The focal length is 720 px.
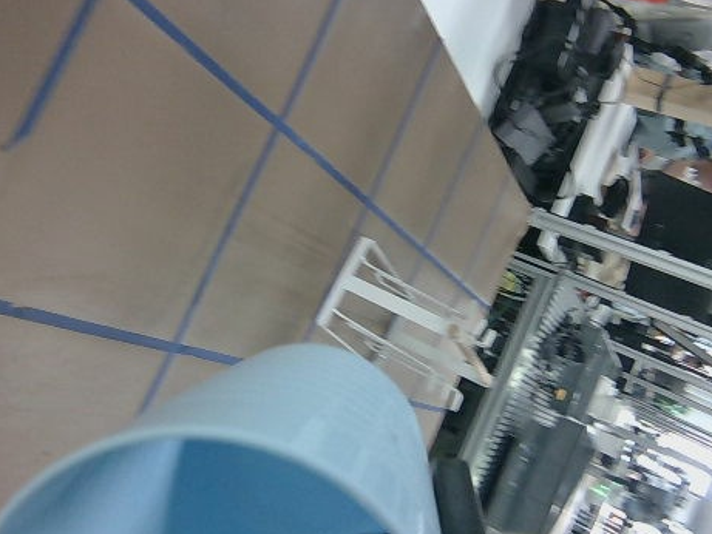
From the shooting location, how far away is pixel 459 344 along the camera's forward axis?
0.868 m

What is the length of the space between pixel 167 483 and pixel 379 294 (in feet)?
2.366

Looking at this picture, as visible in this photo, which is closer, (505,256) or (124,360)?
(124,360)

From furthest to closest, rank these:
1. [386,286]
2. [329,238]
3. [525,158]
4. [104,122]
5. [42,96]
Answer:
[525,158]
[386,286]
[329,238]
[104,122]
[42,96]

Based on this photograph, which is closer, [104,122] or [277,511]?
[277,511]

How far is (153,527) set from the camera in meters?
0.173

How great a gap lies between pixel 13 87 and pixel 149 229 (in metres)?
0.176

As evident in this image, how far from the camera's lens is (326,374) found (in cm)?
15.8

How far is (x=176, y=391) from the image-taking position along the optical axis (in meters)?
0.725

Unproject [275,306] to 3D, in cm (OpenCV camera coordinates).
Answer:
(-9.1, 4.5, 82.0)

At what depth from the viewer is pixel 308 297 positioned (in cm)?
87.9

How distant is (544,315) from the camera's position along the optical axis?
6.868 feet

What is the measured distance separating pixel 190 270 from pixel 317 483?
50.2cm

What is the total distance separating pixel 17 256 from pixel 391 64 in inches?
19.32

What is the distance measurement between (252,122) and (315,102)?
9.8cm

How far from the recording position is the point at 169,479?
181 mm

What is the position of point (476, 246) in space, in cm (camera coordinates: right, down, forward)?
(22.7, -3.9, 134.4)

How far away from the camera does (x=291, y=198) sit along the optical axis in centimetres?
76.7

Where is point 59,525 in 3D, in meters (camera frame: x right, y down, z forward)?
(-0.061, 0.053, 0.149)

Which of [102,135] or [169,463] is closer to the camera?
[169,463]

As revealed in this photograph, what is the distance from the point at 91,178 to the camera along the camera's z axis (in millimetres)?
535

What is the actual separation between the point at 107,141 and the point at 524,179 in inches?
42.61

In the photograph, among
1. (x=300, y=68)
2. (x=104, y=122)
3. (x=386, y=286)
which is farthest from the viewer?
(x=386, y=286)
